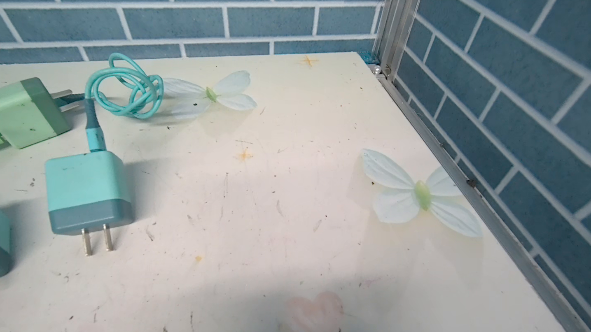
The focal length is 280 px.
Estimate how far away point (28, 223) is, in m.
0.199
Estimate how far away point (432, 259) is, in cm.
20.4
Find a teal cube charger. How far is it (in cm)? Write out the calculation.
Position in the image: (88, 191)
Edge pixels: (80, 154), (94, 230)
Apparent size = √((94 - 80)² + (230 - 154)²) = 77 px
Actual size ≈ 4.8 cm
Depth = focal length × actual size / apparent size = 280 × 4.8 / 77 = 17.5 cm
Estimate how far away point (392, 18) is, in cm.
39.7
